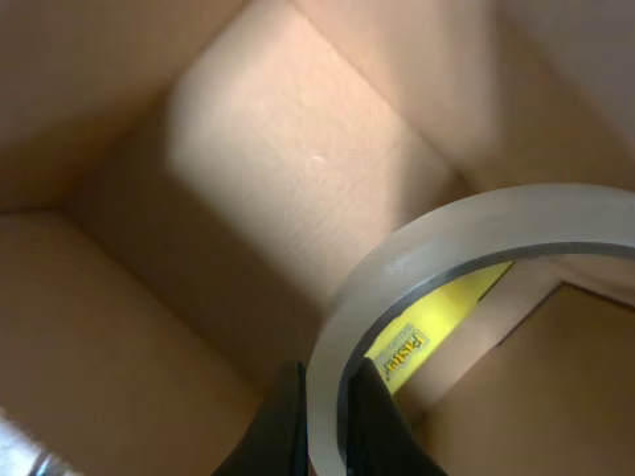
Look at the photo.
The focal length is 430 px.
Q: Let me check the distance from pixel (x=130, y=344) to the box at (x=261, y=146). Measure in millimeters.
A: about 91 mm
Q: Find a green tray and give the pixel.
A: This image doesn't seem to have a green tray in it.
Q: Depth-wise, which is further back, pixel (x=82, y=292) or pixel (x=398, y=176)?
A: pixel (x=398, y=176)
